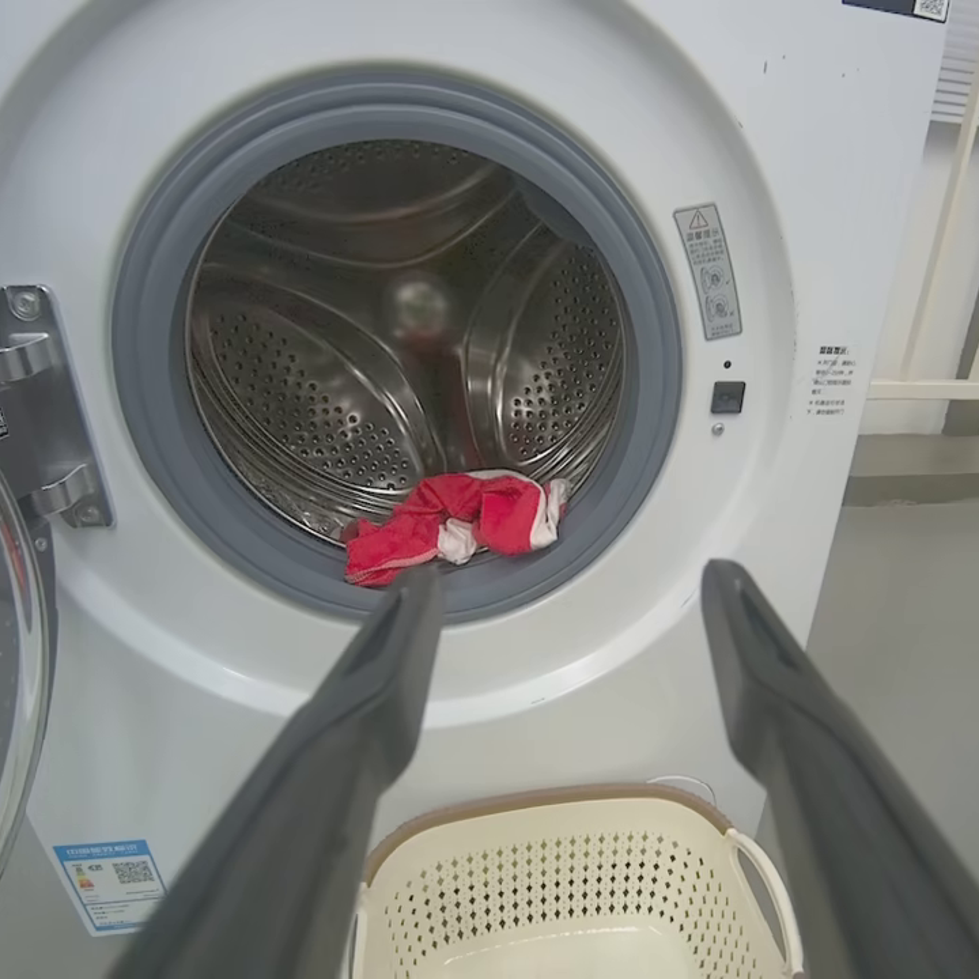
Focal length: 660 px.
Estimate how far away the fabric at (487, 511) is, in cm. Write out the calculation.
Physical size ~ 16.1 cm
Edges: (347, 544), (566, 494)
Size in pixels = sqrt((566 - 347)**2 + (544 - 494)**2) = 225 px
Depth = focal length * physical size / size in pixels = 660 * 16.1 / 225 = 47.2 cm
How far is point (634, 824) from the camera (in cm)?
53.2
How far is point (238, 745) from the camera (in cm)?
44.8
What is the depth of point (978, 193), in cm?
136.2
